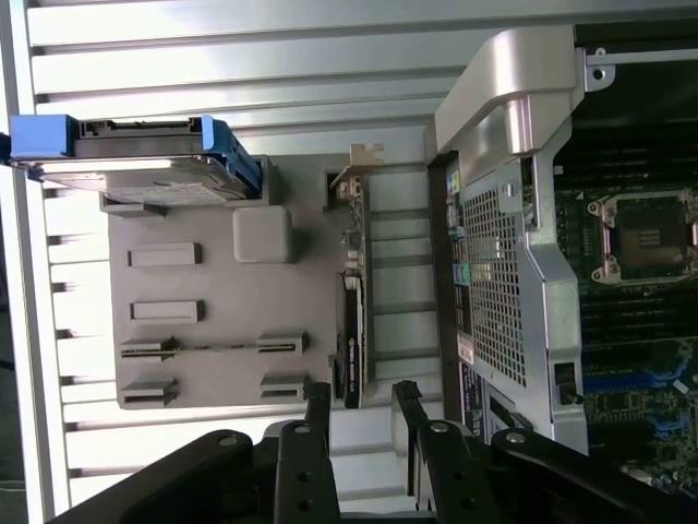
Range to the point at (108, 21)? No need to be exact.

361 mm

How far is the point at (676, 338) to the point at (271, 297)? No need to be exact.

339 mm

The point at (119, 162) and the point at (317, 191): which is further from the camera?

The point at (317, 191)

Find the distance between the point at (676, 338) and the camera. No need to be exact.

353 mm

